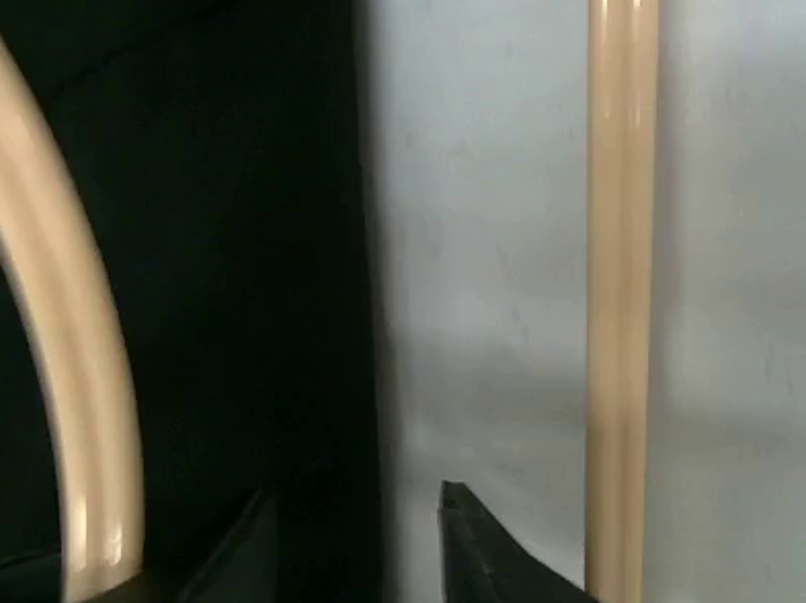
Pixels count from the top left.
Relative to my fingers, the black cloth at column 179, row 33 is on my left.
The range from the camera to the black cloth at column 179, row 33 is 139 millimetres.
